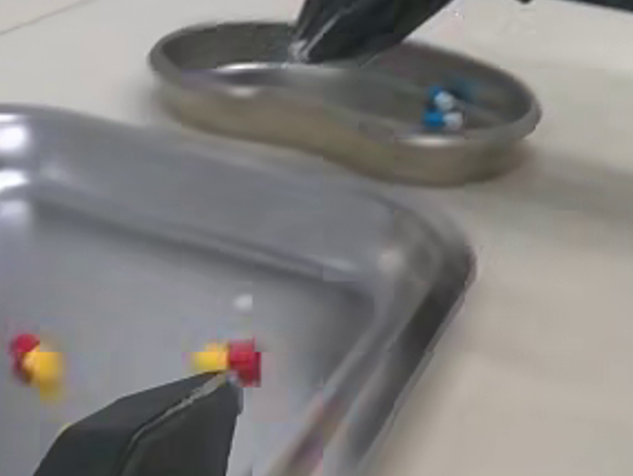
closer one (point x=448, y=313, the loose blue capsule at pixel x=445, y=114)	point x=448, y=313
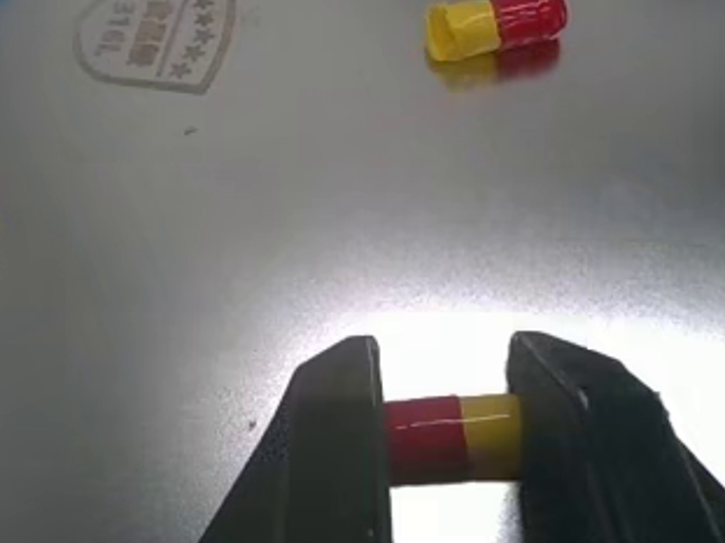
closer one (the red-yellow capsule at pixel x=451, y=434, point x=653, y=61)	the red-yellow capsule at pixel x=451, y=434
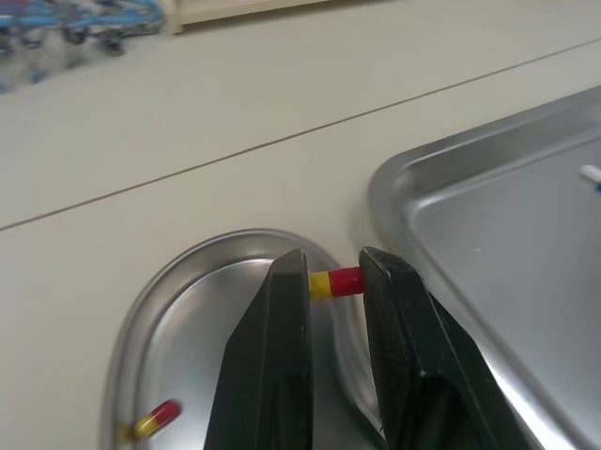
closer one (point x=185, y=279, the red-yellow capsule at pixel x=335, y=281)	the red-yellow capsule at pixel x=335, y=281
